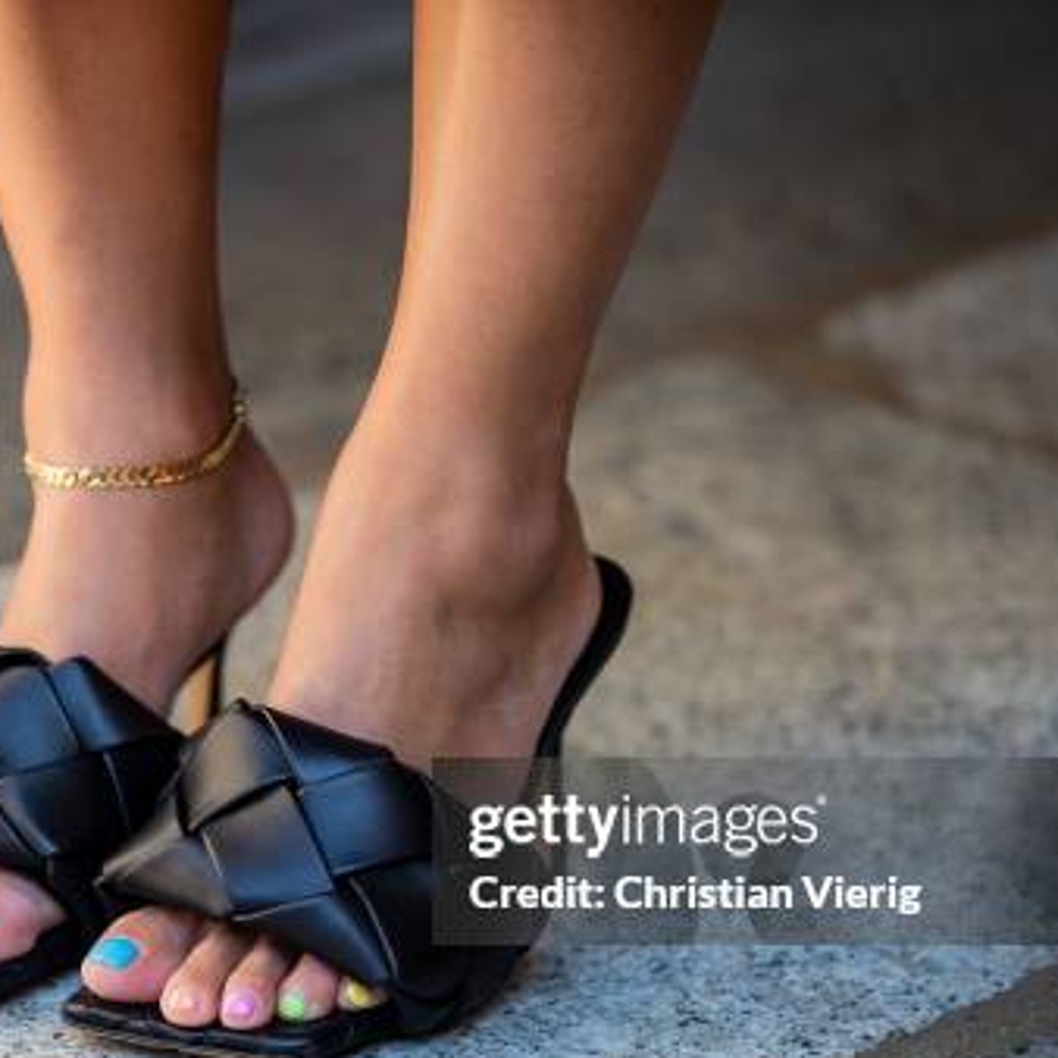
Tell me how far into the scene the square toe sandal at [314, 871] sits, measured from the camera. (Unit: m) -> 1.182 m
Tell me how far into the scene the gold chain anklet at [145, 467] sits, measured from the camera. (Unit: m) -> 1.288 m
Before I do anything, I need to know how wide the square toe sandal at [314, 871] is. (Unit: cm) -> 11.9 cm
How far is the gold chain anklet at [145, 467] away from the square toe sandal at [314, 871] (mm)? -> 178 mm
